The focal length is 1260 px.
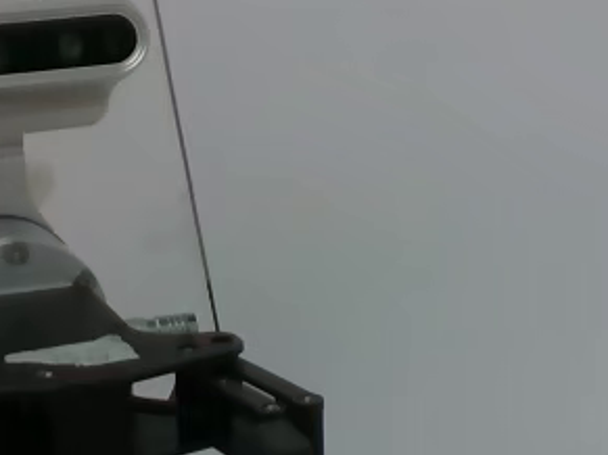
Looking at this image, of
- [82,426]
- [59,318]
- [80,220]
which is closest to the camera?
[82,426]

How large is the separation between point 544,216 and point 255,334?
23.3cm

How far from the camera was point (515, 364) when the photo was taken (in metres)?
0.989

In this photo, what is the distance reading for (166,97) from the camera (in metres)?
0.872

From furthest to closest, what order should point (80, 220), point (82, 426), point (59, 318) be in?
point (80, 220) → point (59, 318) → point (82, 426)

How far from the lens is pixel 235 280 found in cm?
91.3

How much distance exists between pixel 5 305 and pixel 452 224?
0.559 m

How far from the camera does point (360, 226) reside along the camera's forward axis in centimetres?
93.4

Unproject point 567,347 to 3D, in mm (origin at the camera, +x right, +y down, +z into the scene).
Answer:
(201, 93, 997)

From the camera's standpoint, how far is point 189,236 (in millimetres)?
897

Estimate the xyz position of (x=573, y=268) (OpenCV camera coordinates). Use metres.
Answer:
(0.202, 0.032, 0.985)

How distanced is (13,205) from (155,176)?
15.20 inches

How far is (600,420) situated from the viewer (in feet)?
3.335

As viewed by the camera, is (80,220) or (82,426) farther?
(80,220)

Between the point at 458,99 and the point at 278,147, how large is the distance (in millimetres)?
135

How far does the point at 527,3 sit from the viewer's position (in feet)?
3.055

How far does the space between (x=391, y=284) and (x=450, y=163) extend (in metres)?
0.098

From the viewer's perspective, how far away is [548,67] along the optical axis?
3.102ft

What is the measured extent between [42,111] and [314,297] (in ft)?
1.564

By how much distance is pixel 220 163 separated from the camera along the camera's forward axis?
0.895 m

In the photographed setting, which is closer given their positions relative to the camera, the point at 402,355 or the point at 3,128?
the point at 3,128

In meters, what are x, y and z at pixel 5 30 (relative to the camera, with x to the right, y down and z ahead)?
(-0.107, -0.071, 0.451)
